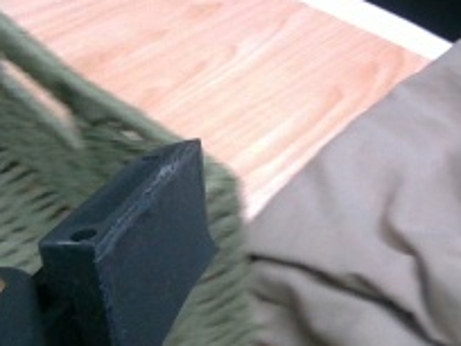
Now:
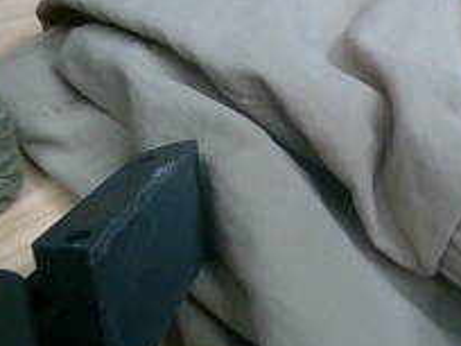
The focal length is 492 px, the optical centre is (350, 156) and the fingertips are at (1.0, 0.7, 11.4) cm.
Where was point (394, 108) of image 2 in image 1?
[423, 265]
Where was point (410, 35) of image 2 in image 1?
[421, 208]
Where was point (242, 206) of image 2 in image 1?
[371, 343]
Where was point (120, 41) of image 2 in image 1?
[281, 268]
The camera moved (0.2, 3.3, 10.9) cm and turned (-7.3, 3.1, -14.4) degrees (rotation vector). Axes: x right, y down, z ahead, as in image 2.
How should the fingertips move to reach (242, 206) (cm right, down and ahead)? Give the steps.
In image 1: (371, 343)
Lens distortion: small
Without the rotation = (371, 343) rotated by (7.3, -3.1, 14.4) degrees = (307, 271)
Parallax in x = 307 - 242 = 65 px
Pixels from centre = 307 - 350 = -43 px
Depth = (focal length · move right - pixels from centre · move ahead) / parallax = (492 · 0.2 - (-43) · 10.9) / 65 = (98.4 - (-468.7)) / 65 = 567.1 / 65 = 8.7 cm
Right of the camera = (x - centre x) · depth / focal length = (242 - 350) · 8.7 / 492 = -1.9 cm
Down from the camera = (y - centre y) · depth / focal length = (206 - 156) · 8.7 / 492 = 0.9 cm
From the fingertips = (right, down, depth) - fingertips = (-1.9, 0.9, 8.7) - (1.0, 0.7, 11.4) = (-2.9, 0.2, -2.7) cm
Would the fingertips close on that exact spot? maybe
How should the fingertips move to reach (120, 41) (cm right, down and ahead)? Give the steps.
In image 1: (281, 268)
Lens distortion: small
Without the rotation = (281, 268) rotated by (7.3, -3.1, 14.4) degrees = (238, 181)
Parallax in y = 181 - 41 = 140 px
Pixels from centre = 181 - 156 = 25 px
Depth = (focal length · move down - pixels from centre · move ahead) / parallax = (492 · 3.3 - 25 · 10.9) / 140 = (1623.6 - 272.5) / 140 = 1351.1 / 140 = 9.7 cm
Right of the camera = (x - centre x) · depth / focal length = (120 - 350) · 9.7 / 492 = -4.5 cm
Down from the camera = (y - centre y) · depth / focal length = (41 - 156) · 9.7 / 492 = -2.3 cm
From the fingertips = (right, down, depth) - fingertips = (-4.5, -2.3, 9.7) - (1.0, 0.7, 11.4) = (-5.5, -3.0, -1.7) cm
Would the fingertips close on that exact spot? no
